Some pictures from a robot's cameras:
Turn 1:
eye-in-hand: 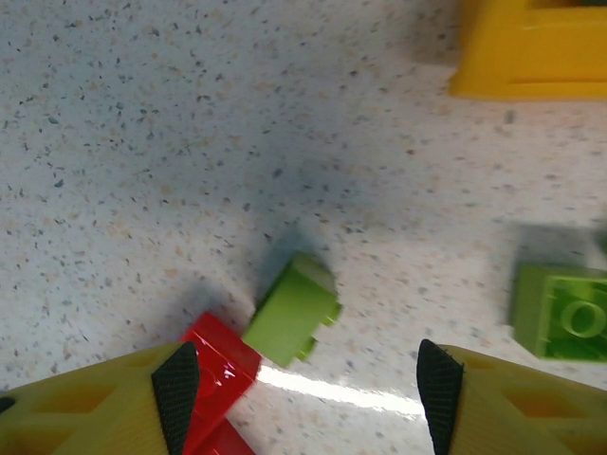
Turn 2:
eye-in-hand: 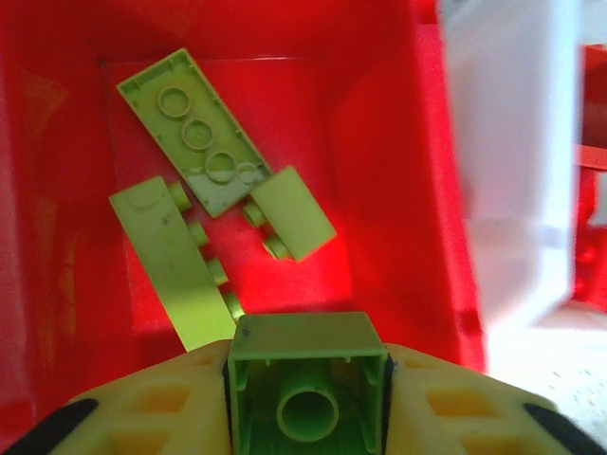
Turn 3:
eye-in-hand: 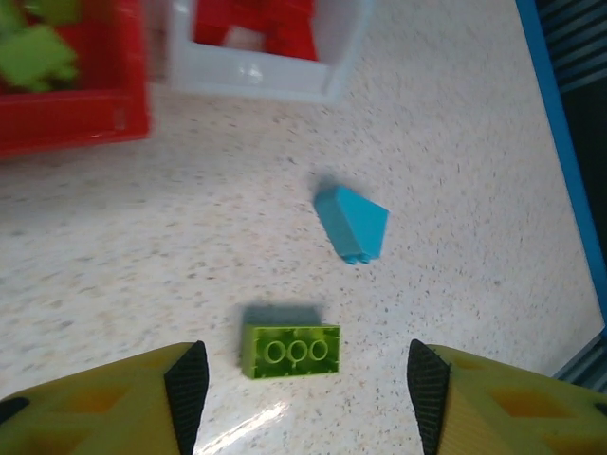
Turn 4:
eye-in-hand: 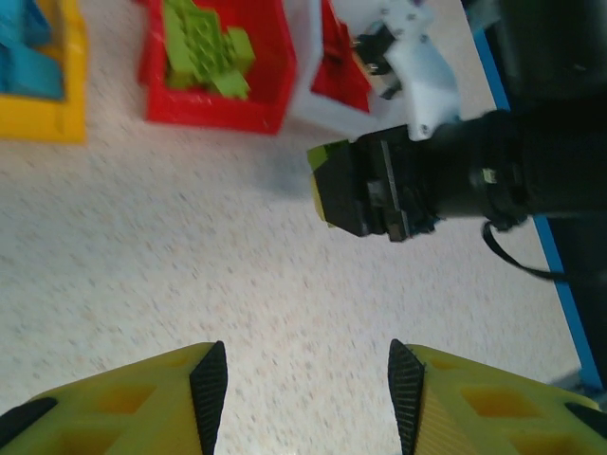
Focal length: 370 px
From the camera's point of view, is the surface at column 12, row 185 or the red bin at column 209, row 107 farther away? Between the red bin at column 209, row 107 and the surface at column 12, row 185, the one lying at greater depth is the red bin at column 209, row 107.
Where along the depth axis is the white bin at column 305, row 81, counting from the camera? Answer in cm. The range from the camera to the white bin at column 305, row 81 is 35.2 centimetres.
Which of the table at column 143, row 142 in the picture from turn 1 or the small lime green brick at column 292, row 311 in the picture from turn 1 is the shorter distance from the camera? Comparing how far the table at column 143, row 142 in the picture from turn 1 and the small lime green brick at column 292, row 311 in the picture from turn 1 are from the camera, the nearer is the small lime green brick.
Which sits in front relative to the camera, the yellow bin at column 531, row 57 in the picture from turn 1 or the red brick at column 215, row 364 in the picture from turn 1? Between the yellow bin at column 531, row 57 in the picture from turn 1 and the red brick at column 215, row 364 in the picture from turn 1, the lens is nearest to the yellow bin.
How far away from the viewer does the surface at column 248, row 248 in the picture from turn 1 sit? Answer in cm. The camera sees the surface at column 248, row 248 in the picture from turn 1 at a depth of 15.4 centimetres.
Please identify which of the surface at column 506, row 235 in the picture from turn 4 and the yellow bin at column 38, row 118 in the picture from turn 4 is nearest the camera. Between the surface at column 506, row 235 in the picture from turn 4 and the yellow bin at column 38, row 118 in the picture from turn 4, the one that comes first in depth is the yellow bin at column 38, row 118 in the picture from turn 4.
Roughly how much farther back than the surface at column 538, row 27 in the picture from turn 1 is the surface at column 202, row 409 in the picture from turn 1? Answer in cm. The additional distance from the camera to the surface at column 202, row 409 in the picture from turn 1, beyond the surface at column 538, row 27 in the picture from turn 1, is 3.9 centimetres.
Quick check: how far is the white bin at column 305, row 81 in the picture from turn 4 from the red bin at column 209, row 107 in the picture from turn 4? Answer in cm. Measured in 3D, the distance from the white bin at column 305, row 81 in the picture from turn 4 to the red bin at column 209, row 107 in the picture from turn 4 is 10.1 centimetres.
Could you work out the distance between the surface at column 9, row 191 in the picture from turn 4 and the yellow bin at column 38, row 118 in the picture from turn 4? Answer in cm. A straight line from the surface at column 9, row 191 in the picture from turn 4 to the yellow bin at column 38, row 118 in the picture from turn 4 would be 5.6 centimetres long.
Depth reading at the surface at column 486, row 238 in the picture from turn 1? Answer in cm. The image puts the surface at column 486, row 238 in the picture from turn 1 at a depth of 15.1 centimetres.
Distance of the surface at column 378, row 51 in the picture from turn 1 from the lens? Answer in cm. The surface at column 378, row 51 in the picture from turn 1 lies at roughly 14.4 centimetres from the camera.
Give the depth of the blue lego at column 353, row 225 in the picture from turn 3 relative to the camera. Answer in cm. The blue lego at column 353, row 225 in the picture from turn 3 has a depth from the camera of 25.9 centimetres.
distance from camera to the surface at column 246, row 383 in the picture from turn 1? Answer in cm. Looking through the camera, the surface at column 246, row 383 in the picture from turn 1 is about 13.6 centimetres away.
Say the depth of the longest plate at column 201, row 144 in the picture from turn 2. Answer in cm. The depth of the longest plate at column 201, row 144 in the picture from turn 2 is 15.1 centimetres.
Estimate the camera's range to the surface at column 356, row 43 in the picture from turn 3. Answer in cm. Seen from the camera, the surface at column 356, row 43 in the picture from turn 3 lies at a depth of 23.9 centimetres.
